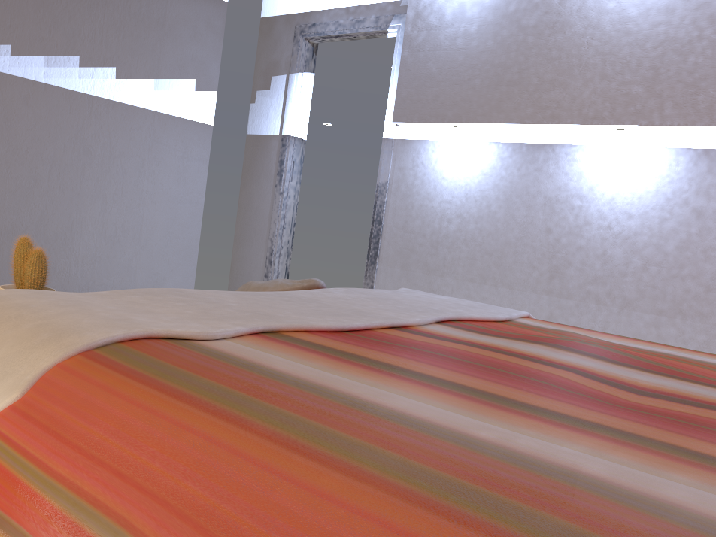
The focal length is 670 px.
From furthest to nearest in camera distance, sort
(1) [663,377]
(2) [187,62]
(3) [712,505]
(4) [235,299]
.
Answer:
(2) [187,62] → (4) [235,299] → (1) [663,377] → (3) [712,505]

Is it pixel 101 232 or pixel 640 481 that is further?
pixel 101 232

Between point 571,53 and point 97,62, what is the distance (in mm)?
2824

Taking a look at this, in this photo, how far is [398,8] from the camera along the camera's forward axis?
4331mm

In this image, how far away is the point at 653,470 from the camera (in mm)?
770

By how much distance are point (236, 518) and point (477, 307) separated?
1589 millimetres

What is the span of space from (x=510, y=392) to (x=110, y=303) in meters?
0.82

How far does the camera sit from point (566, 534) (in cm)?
59

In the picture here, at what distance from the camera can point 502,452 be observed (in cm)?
77

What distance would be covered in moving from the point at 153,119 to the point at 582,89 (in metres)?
2.78

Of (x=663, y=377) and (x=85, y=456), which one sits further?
(x=663, y=377)

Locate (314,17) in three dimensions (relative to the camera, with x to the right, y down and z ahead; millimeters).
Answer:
(-316, -1803, 4791)

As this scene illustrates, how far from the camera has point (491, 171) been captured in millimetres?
3887

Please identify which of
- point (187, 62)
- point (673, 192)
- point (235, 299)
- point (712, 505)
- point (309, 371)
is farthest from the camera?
point (187, 62)

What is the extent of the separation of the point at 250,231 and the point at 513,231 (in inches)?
85.5

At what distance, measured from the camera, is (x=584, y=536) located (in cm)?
59

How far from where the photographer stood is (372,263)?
173 inches

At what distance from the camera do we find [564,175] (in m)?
3.62

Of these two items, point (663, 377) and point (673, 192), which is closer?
point (663, 377)

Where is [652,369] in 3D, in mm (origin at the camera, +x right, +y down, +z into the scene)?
(670, 230, 1518)

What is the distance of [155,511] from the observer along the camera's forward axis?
73 cm

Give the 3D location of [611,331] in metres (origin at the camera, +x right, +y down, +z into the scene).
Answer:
(1.31, 0.32, 3.44)

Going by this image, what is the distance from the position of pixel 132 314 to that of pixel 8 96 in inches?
124
